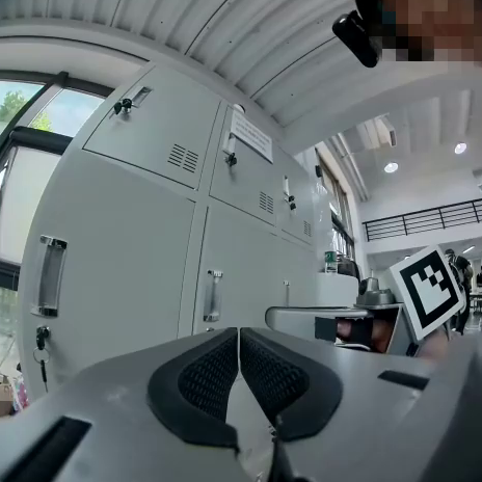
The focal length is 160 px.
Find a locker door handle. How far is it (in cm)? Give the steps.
Position in the image: (212, 301)
Edges: (211, 321), (215, 270)
Size in pixels = sqrt((215 - 211)**2 + (321 - 270)**2) = 51 px
Actual size ~ 11.3 cm
Depth = focal length * actual size / size in pixels = 160 * 11.3 / 51 = 35.5 cm
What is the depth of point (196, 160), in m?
0.351
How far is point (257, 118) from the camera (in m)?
1.218
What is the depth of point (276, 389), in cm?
6.3
